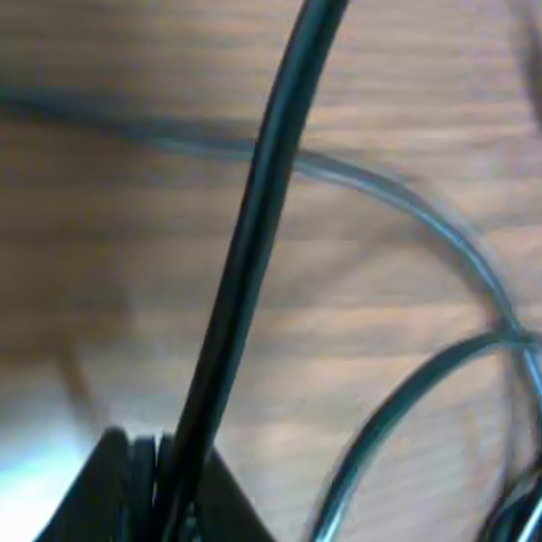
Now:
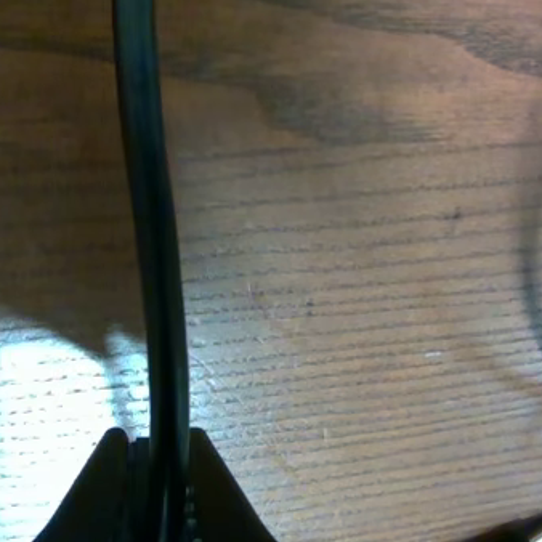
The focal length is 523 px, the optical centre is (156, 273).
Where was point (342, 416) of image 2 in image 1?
out of view
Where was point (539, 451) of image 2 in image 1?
out of view
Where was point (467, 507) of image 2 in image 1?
out of view
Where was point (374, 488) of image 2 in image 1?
out of view
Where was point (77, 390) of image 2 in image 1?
out of view
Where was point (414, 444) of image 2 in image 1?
out of view
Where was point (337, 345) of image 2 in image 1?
out of view
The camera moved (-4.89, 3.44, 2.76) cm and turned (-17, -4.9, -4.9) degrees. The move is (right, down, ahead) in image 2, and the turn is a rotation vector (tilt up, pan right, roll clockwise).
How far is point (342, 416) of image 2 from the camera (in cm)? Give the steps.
Match in image 1: out of view, so can't triangulate
Depth by eye ≈ 13.2 cm
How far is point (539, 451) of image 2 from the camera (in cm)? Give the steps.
Match in image 1: out of view, so can't triangulate
Depth by eye ≈ 15.3 cm
